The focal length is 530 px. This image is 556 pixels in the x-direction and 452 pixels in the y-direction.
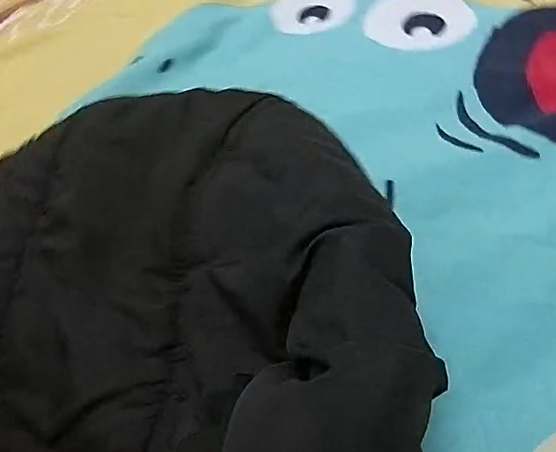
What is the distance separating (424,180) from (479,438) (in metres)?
0.13

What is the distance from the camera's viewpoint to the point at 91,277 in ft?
0.59

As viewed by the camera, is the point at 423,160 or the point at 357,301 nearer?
the point at 357,301

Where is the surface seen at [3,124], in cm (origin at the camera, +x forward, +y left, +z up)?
(40.0, 23.4, 8.9)

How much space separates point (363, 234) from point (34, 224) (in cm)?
13.6

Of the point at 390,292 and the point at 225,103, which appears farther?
the point at 225,103

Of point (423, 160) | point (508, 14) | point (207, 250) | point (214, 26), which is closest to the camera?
point (207, 250)

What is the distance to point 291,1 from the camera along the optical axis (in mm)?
428

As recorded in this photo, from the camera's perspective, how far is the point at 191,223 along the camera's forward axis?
0.532 ft

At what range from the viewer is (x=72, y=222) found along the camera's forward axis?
18.6 centimetres

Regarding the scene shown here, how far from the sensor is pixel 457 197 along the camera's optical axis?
245 millimetres

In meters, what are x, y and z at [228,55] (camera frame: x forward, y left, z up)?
(0.386, 0.038, 0.131)

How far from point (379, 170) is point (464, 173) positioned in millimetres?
44

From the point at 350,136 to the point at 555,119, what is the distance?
0.398 feet

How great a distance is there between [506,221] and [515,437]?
0.10 meters

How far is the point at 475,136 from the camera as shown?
0.27m

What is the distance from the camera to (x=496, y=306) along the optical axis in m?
0.20

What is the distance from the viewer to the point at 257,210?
0.494 feet

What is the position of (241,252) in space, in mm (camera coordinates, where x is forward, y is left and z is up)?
(145, 10, -7)

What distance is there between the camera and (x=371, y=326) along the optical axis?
11.4 cm

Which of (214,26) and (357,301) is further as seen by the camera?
(214,26)

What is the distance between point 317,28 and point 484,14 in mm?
131

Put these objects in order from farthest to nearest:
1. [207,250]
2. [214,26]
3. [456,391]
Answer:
[214,26] > [456,391] > [207,250]
